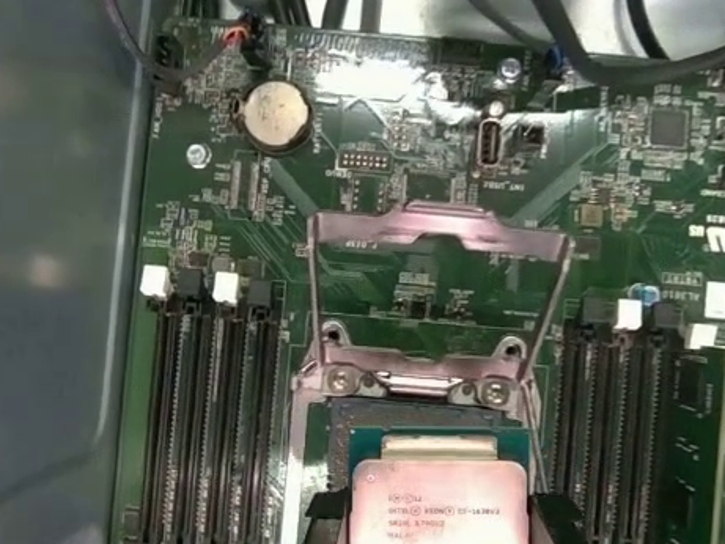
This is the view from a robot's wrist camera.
pixel (x=688, y=536) depth from viewpoint (cm) = 16.6
viewer distance to pixel (x=576, y=129) (cm) = 19.5
larger camera distance pixel (x=414, y=21) or pixel (x=76, y=266) = pixel (x=414, y=21)
sensor-to-pixel (x=562, y=318) distance (cm) = 19.1
Distance (pixel (x=688, y=536), pixel (x=607, y=225)) (cm) = 9.4
camera-to-pixel (x=452, y=359) distance (cm) = 19.3
